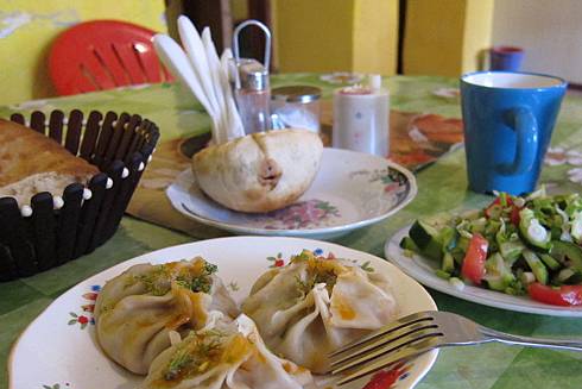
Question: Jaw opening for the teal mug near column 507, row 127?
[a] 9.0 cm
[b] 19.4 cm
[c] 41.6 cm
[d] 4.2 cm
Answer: [a] 9.0 cm

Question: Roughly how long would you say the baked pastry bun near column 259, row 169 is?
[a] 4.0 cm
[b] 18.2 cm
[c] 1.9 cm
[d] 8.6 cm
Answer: [d] 8.6 cm

